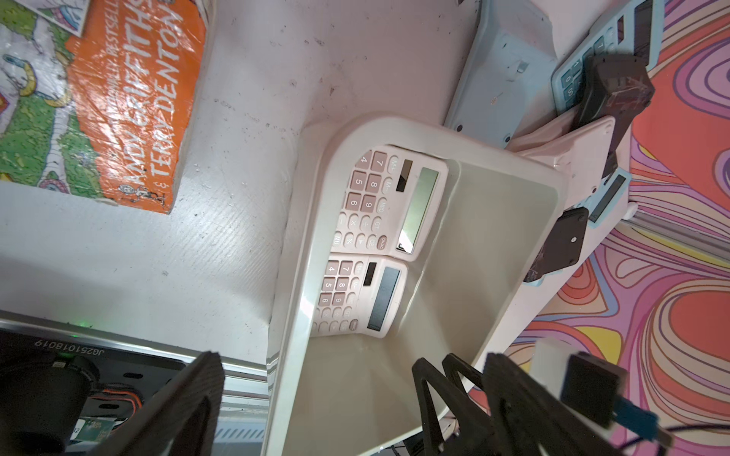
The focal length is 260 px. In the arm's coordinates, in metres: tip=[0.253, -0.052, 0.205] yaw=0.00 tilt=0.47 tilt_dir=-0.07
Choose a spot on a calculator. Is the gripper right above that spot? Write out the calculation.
Calculator: at (363, 282)
Where the gripper would land: (323, 284)
Offset right in the picture ≈ 0.083 m
Offset up in the picture ≈ -0.127 m
Picture right, in the arm's axes = (cos(yaw), sin(yaw)) = (cos(0.00), sin(0.00)) = (1.000, 0.000)
Picture up, in the arm's axes = (-sin(yaw), cos(yaw)) = (0.000, 1.000)
Move = offset right · picture right + offset up · picture up = 0.083 · (1.000, 0.000) + (-0.127) · (0.000, 1.000) = (0.083, -0.127) m
Target = tip + move = (0.253, -0.052) + (0.083, -0.127) = (0.336, -0.179) m
Distance to move = √(0.083² + (-0.127)²) = 0.152 m
Lined up (within 0.02 m)? 0.152 ≥ 0.02, so no
